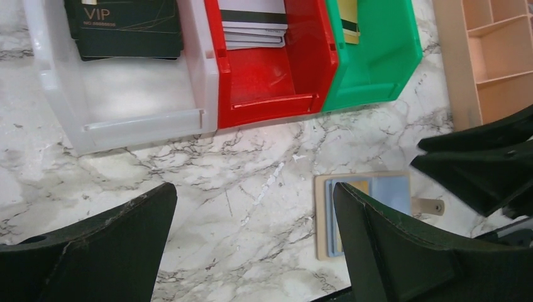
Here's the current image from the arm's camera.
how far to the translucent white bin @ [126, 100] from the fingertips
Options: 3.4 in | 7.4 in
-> 7.4 in
